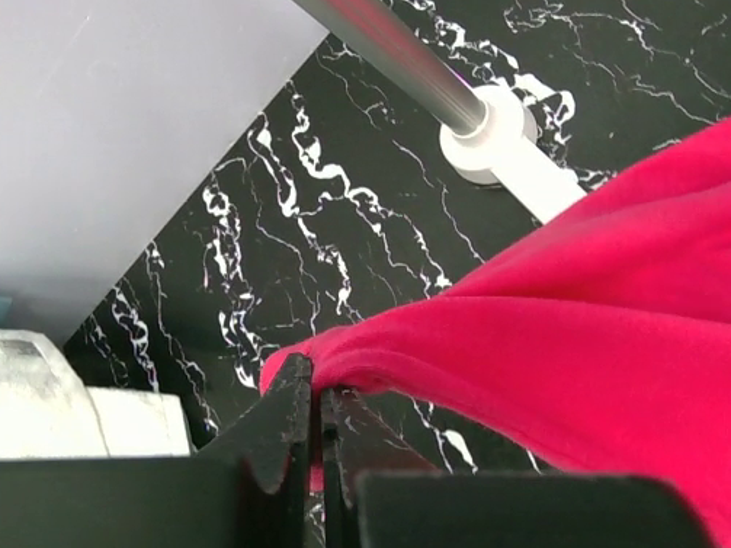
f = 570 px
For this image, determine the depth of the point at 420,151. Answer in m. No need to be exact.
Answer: It's roughly 0.42 m from the lens.
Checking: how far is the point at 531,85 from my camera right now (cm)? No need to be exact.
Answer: 39 cm from the camera.
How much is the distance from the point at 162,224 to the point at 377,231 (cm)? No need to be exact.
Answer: Close to 25 cm.
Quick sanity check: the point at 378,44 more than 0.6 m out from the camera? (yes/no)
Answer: No.
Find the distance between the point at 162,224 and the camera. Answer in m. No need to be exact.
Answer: It's 0.56 m away.
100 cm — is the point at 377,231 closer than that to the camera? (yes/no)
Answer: Yes.
